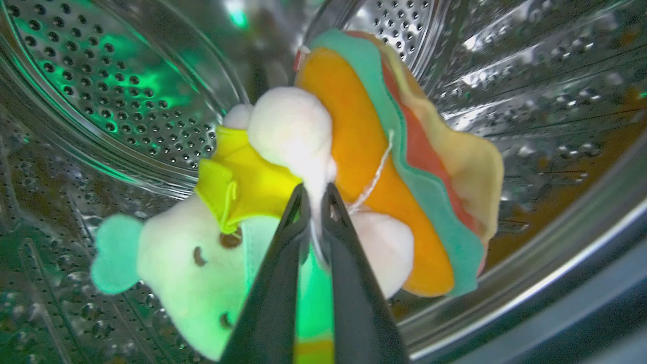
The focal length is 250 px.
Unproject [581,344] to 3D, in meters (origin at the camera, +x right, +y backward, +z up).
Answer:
(0.116, -0.099, -0.074)

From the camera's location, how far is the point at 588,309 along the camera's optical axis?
0.101 metres

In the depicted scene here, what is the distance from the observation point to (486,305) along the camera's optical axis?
130 mm

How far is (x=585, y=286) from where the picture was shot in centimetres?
10.5

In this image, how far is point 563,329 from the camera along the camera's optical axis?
104mm

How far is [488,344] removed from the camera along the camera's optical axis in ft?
0.390

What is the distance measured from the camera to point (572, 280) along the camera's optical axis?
0.361 ft

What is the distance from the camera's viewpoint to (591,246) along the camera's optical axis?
0.111 m

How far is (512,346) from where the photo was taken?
11.3 centimetres

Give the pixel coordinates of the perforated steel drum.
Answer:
[126, 91]

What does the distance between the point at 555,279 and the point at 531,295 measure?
1.4 cm

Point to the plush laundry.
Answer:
(354,152)

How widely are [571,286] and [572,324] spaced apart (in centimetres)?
1.7

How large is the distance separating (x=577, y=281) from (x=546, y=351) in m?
0.035

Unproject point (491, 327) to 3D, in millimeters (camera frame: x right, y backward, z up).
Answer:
(89, -122, -78)
